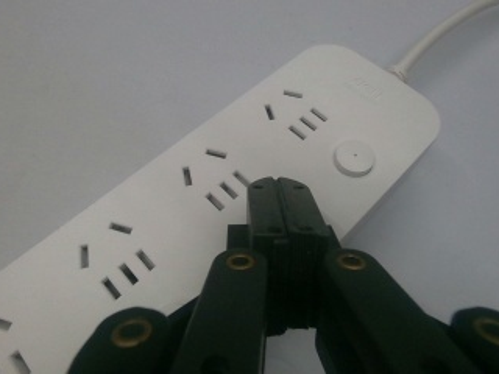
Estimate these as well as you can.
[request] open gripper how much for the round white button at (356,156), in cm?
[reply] Approximately 1.5 cm.
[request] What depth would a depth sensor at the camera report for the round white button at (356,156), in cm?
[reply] Approximately 12.3 cm.
